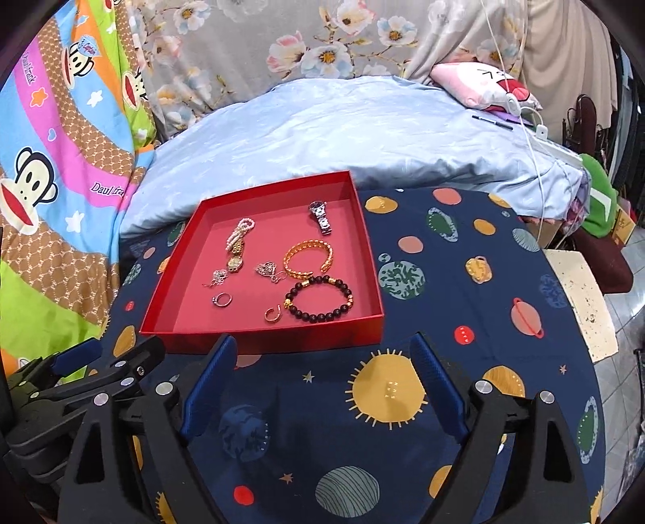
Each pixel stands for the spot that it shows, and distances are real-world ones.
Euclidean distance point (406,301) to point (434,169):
10.4 inches.
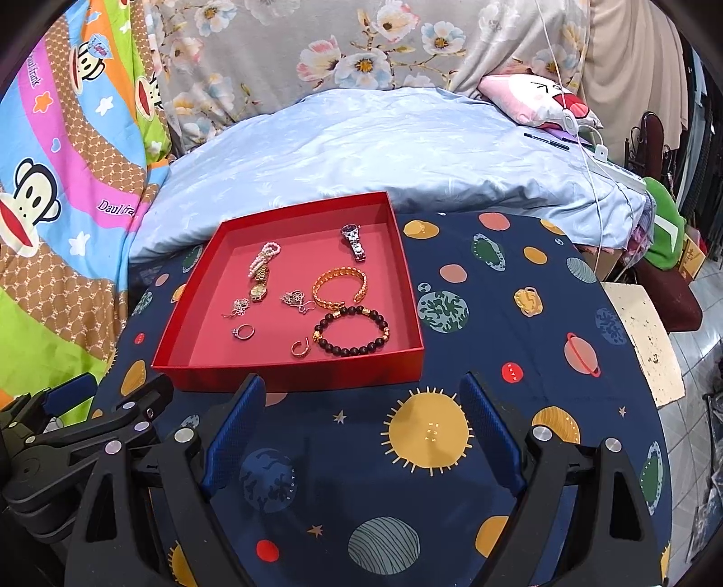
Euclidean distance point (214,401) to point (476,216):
15.8 inches.
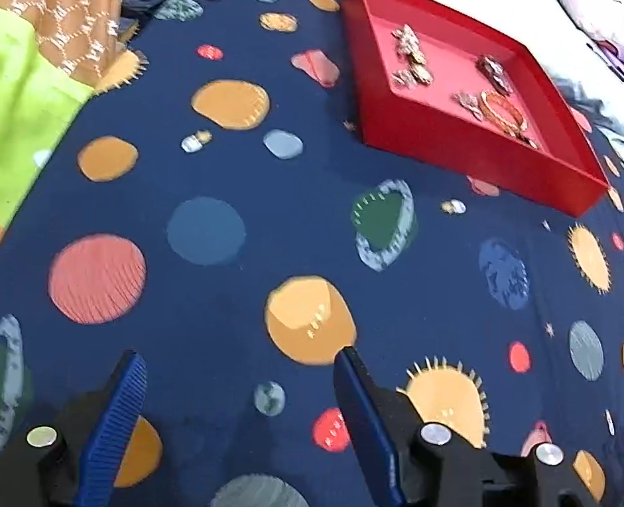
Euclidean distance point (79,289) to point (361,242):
6.1 inches.
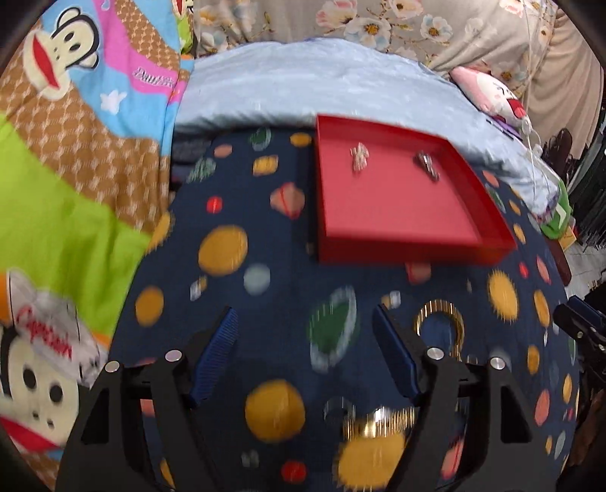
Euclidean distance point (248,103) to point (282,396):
16.8 inches.
